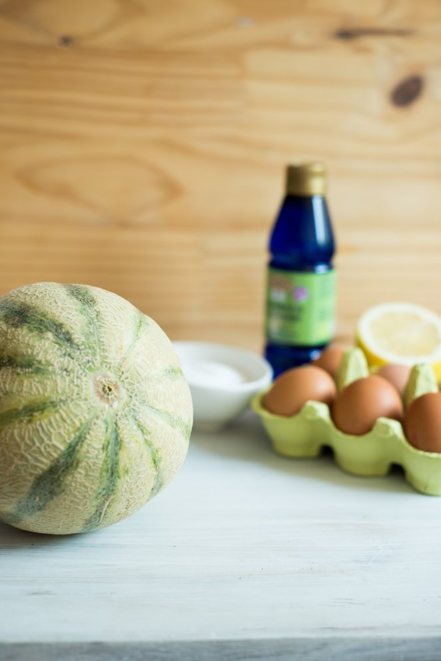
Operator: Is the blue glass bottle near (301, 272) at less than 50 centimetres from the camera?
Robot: no
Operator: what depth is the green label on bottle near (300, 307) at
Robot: around 77.5 centimetres
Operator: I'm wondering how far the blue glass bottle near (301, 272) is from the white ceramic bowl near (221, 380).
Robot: around 10.1 centimetres
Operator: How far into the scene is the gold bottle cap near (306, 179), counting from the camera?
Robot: around 76.2 centimetres
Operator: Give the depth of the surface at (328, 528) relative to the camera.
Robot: around 62.4 centimetres
